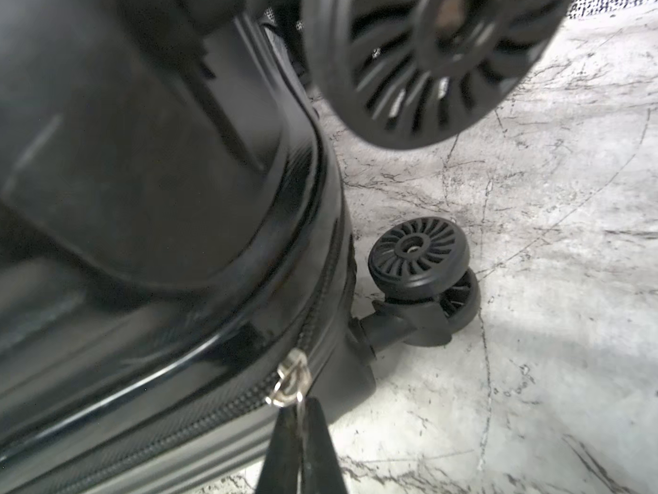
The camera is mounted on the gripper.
**Question:** The wheel at pixel (418, 260) — how wide is it in reality? A rough figure will do. Reply in plain English.
**Answer:** Something like 2 inches.

**Question:** Along the viewing direction, how far away is the wheel at pixel (418, 260)? A rough figure will do. Reply in plain English.
**Answer:** Roughly 6 inches from the viewpoint.

